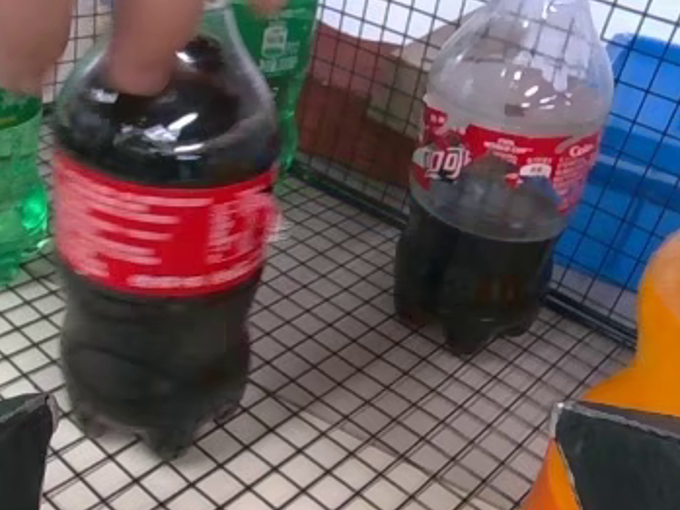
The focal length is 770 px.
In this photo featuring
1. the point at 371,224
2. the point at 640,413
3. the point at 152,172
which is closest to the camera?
the point at 640,413

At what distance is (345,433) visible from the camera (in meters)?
0.273

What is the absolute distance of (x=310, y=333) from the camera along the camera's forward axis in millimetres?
319

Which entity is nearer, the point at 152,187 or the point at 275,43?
the point at 152,187

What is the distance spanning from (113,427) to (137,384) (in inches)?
1.47

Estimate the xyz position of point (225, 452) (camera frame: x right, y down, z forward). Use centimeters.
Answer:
(-3.9, 6.7, 25.4)

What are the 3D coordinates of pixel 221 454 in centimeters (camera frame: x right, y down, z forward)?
(-4.0, 6.7, 25.3)

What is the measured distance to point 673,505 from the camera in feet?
0.265

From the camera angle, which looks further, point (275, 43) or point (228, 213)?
point (275, 43)

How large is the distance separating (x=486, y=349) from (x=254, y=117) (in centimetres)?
16.6

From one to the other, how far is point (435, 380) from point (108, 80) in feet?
0.579

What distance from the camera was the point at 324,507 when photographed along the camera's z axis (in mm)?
242

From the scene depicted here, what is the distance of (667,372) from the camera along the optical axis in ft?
0.514

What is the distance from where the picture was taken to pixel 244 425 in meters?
0.266

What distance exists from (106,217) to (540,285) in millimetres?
191

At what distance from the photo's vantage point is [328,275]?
35.7 centimetres

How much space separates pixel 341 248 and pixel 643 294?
0.218 metres

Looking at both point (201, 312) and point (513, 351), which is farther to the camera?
point (513, 351)

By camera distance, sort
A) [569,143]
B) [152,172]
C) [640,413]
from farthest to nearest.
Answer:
[569,143]
[152,172]
[640,413]

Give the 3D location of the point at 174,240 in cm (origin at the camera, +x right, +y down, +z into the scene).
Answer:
(-4.4, -0.4, 20.3)

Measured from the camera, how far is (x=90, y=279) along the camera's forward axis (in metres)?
0.211

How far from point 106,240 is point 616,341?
0.774ft

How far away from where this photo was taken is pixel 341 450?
265 millimetres
